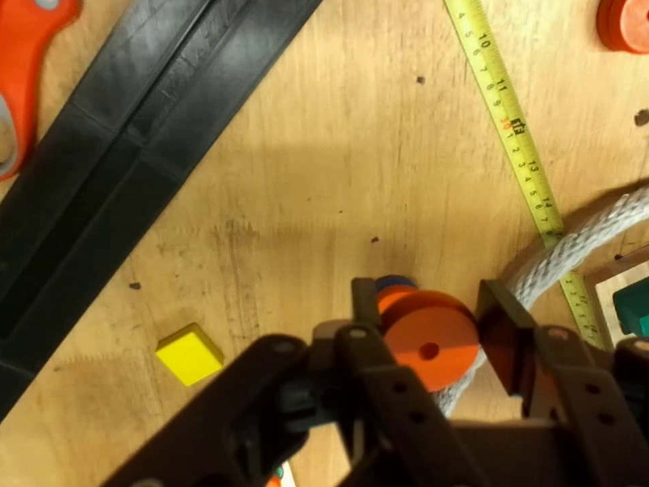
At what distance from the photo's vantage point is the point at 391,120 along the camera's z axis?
266mm

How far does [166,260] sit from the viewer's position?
0.951 feet

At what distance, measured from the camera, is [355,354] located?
4.59 inches

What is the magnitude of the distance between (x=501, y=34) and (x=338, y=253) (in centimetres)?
14.6

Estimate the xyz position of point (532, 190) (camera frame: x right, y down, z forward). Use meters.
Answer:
(0.122, -0.031, 0.287)

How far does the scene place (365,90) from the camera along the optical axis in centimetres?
25.9

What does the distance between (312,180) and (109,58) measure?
0.377 feet

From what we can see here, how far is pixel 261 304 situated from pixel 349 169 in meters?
0.099

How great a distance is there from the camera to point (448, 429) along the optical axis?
8.4cm

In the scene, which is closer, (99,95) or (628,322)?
(99,95)

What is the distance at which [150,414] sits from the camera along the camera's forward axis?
0.334 m

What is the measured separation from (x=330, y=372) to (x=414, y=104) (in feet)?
0.607

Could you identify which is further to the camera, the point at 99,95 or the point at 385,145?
the point at 385,145

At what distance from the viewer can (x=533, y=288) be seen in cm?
28.7

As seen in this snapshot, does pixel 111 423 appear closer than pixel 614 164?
No

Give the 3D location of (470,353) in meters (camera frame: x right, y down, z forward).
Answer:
(0.048, 0.036, 0.160)

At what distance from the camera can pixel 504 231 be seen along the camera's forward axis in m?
0.298

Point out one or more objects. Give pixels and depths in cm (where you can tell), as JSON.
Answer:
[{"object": "wooden counter", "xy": [311, 169], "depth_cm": 27.4}, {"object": "round orange ring", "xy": [439, 327]}, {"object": "yellow tape", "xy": [509, 114], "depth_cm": 26.8}, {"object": "long black strip", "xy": [88, 203], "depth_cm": 26.4}]
